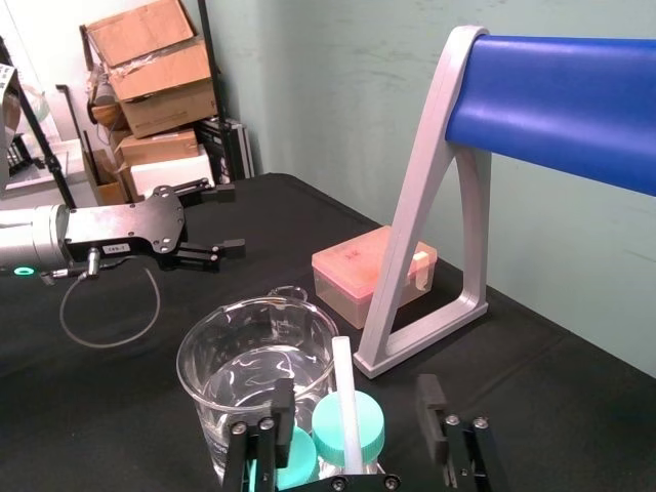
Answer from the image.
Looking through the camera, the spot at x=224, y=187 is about 41.1 cm away.
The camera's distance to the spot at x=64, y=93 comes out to 211.3 cm.
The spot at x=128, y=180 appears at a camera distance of 171.4 cm.
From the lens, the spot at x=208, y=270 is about 36.2 cm away.
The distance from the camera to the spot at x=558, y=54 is 22.2 cm.
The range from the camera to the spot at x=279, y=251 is 56.2 cm.
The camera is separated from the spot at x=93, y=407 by 34.9 cm.
